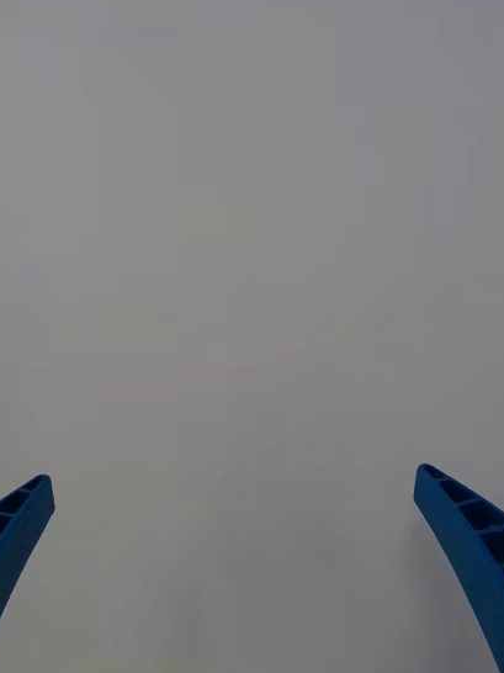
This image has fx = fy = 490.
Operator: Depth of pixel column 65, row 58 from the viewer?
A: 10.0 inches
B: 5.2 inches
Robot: A: 10.0 inches
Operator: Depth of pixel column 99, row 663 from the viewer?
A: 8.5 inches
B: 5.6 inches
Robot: A: 8.5 inches
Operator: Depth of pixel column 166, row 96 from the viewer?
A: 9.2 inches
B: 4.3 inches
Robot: A: 9.2 inches
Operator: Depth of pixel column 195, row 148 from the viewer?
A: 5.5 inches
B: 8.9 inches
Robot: B: 8.9 inches
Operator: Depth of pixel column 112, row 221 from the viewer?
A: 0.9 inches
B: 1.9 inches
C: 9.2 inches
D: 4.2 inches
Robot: C: 9.2 inches
